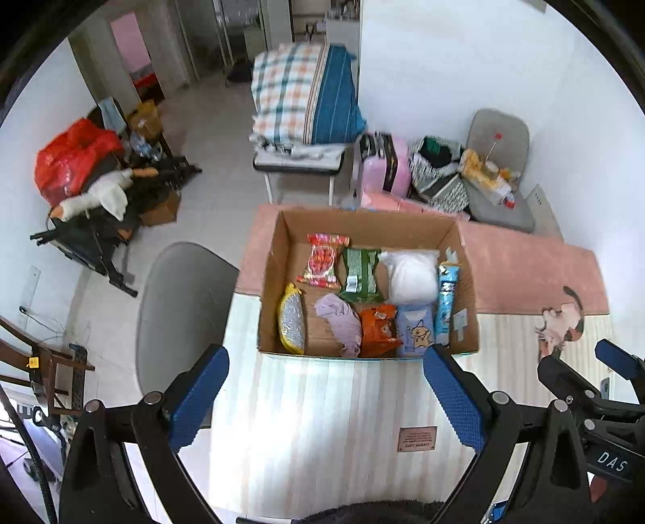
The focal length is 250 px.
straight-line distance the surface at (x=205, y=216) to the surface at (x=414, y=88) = 1452 millimeters
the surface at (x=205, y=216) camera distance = 1496 millimeters
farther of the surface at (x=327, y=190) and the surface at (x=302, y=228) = the surface at (x=327, y=190)
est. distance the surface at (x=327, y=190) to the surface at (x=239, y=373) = 1338 millimeters
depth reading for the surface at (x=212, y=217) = 1490 millimeters
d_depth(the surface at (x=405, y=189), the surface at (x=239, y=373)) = 644 millimeters
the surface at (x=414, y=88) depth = 845 millimeters
